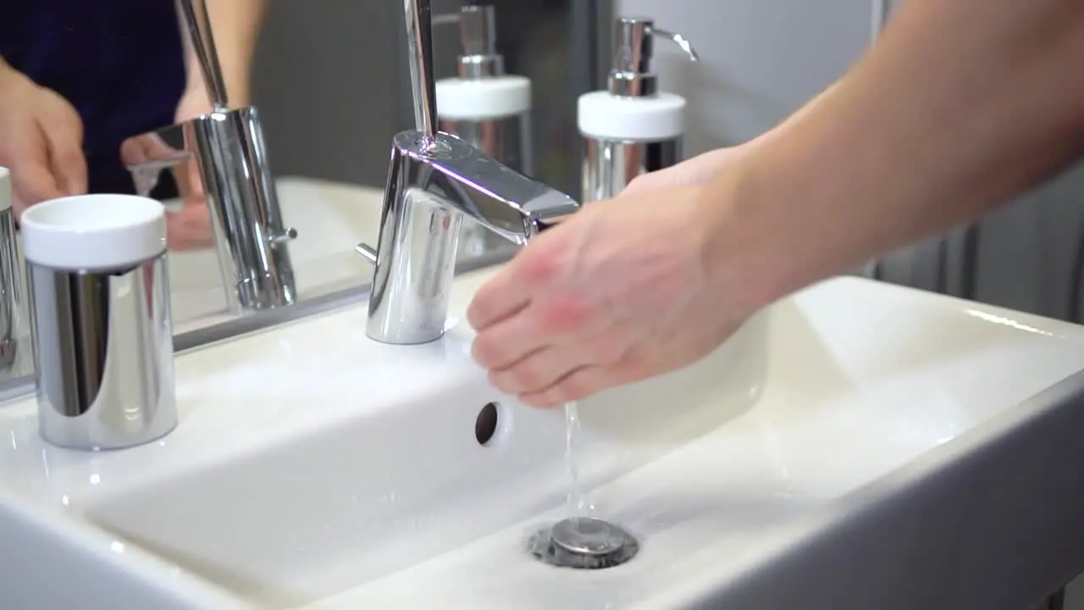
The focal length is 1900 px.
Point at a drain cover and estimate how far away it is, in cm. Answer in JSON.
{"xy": [583, 544], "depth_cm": 107.7}
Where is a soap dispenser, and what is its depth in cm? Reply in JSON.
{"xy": [631, 115], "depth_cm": 130.5}
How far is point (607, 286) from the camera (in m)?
0.930
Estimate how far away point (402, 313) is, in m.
1.136
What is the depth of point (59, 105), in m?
1.087
